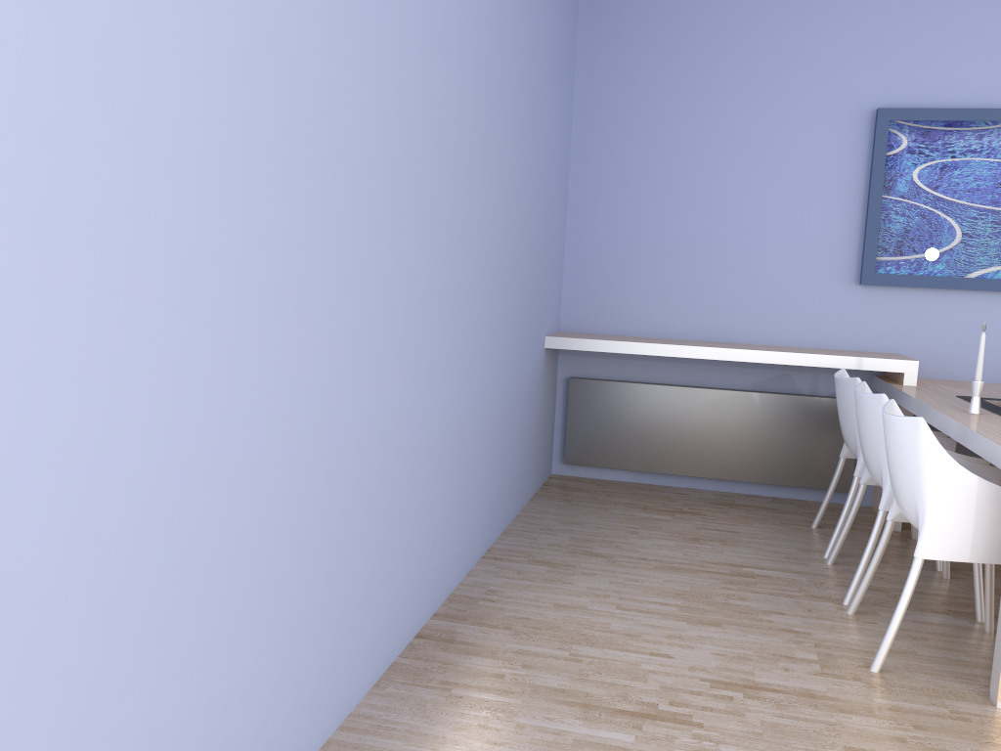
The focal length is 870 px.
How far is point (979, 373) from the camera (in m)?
3.251
